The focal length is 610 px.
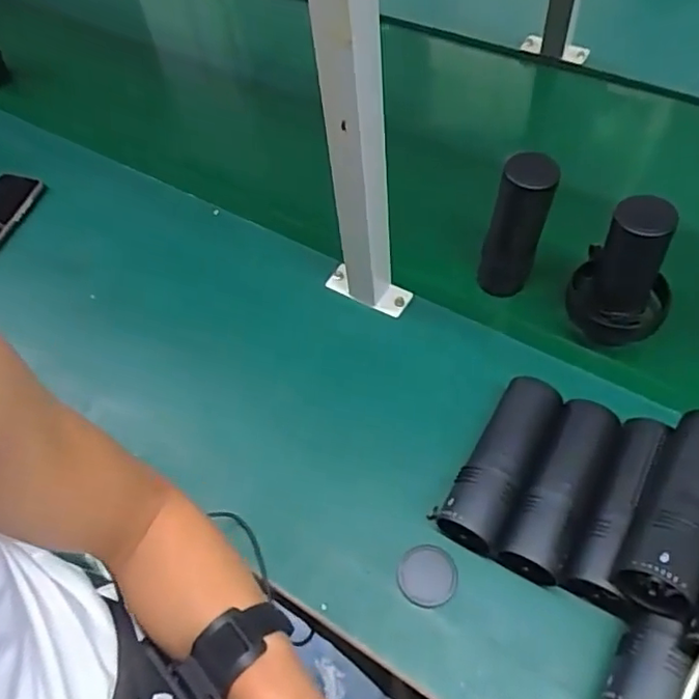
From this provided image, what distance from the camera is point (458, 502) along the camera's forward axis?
0.531 meters

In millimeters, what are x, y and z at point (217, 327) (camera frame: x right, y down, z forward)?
(-162, -27, 750)

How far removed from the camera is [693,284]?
0.799 m

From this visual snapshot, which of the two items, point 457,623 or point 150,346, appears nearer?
point 457,623

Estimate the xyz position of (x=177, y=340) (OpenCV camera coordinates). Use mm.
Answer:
(-209, -11, 748)

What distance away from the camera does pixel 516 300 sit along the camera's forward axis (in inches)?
28.76

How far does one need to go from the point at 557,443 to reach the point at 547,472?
0.110ft

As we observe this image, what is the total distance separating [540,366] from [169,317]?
1.456ft

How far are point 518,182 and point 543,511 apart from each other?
1.010 ft

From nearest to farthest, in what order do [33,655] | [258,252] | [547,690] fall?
1. [33,655]
2. [547,690]
3. [258,252]

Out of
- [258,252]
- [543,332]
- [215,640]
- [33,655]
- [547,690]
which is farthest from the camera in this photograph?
[258,252]

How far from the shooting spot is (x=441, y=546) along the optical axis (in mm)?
558

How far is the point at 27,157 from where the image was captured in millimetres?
915

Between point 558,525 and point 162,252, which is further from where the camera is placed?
point 162,252

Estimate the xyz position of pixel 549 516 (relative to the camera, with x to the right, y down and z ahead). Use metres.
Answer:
(0.168, 0.141, 0.516)

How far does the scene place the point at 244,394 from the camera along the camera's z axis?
0.706 m

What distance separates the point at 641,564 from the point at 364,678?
0.938 ft

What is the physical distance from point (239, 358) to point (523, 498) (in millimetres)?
365

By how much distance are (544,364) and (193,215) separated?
1.650ft

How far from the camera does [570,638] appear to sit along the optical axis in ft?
1.650

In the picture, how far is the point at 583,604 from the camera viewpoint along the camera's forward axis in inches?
20.52

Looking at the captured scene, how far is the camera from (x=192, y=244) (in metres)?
0.808

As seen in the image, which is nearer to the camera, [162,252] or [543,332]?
[543,332]
